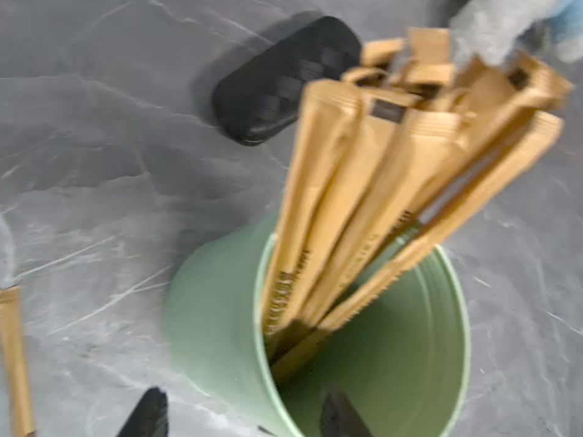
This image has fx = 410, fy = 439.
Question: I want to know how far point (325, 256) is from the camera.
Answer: 187 millimeters

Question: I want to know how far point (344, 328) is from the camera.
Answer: 253 millimeters

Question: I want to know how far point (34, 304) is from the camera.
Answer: 250 millimeters

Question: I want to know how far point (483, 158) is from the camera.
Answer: 155 millimeters

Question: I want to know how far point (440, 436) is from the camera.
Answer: 181 millimeters

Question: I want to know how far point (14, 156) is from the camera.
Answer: 256 millimeters

